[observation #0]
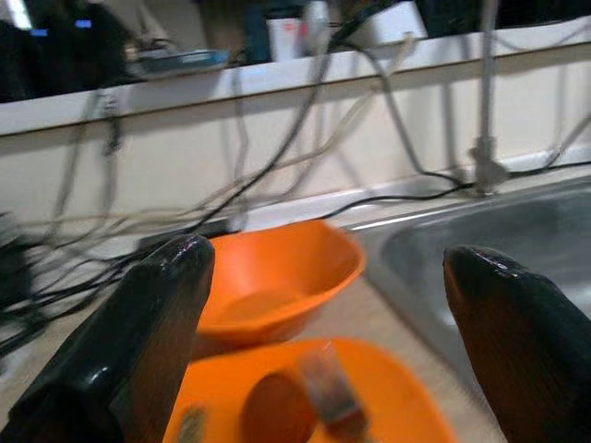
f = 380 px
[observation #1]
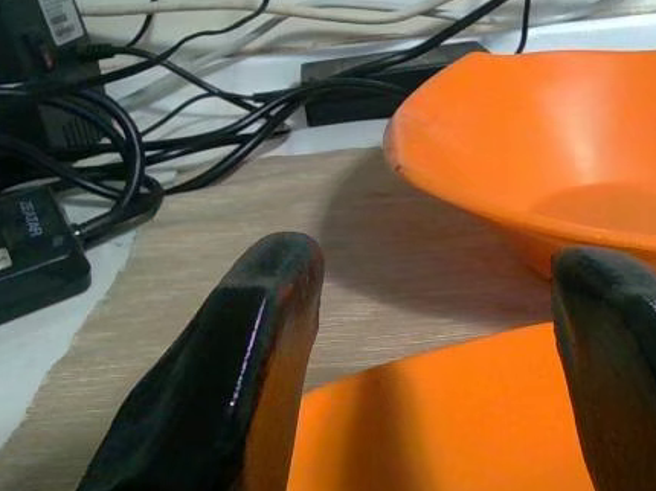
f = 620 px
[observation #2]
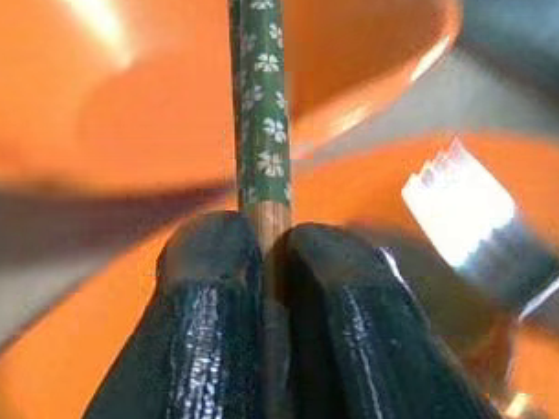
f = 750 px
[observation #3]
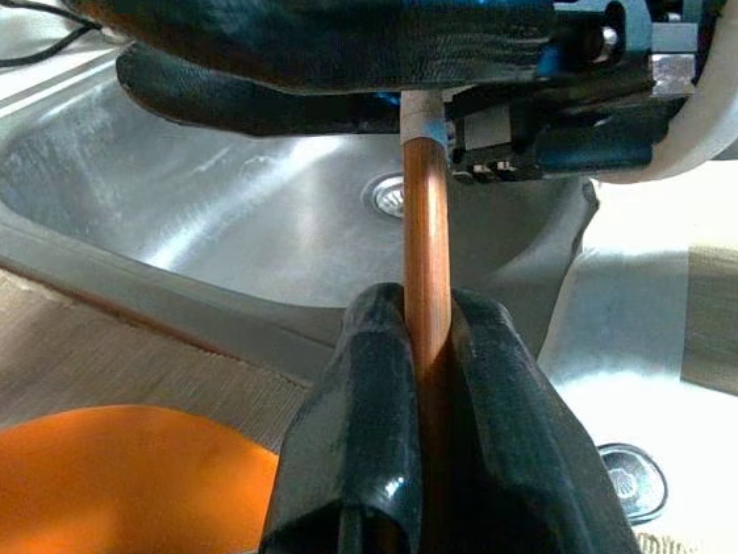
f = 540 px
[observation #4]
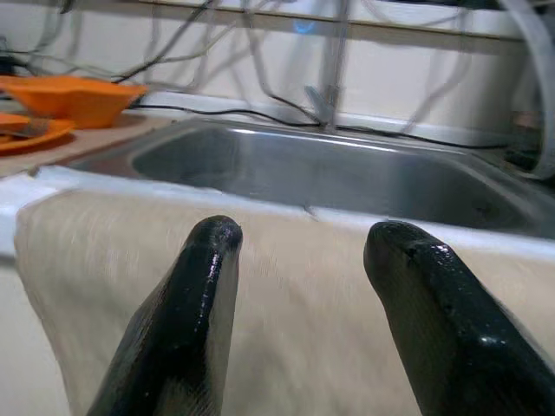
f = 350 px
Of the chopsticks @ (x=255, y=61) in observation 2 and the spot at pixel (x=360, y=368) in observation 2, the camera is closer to the spot at pixel (x=360, y=368) in observation 2.
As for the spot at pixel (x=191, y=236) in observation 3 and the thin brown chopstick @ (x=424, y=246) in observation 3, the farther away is the spot at pixel (x=191, y=236) in observation 3.
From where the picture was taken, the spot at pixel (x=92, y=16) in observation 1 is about 0.446 metres away.
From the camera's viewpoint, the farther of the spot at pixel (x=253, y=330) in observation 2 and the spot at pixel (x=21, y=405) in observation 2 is the spot at pixel (x=21, y=405) in observation 2.
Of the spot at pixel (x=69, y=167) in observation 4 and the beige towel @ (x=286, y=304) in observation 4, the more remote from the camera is the spot at pixel (x=69, y=167) in observation 4.
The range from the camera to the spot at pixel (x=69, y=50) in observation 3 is 0.441 metres.
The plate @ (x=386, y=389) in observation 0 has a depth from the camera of 0.219 metres.
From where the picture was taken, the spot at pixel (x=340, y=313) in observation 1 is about 0.223 metres away.
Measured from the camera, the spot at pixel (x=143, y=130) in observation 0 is 0.515 metres away.
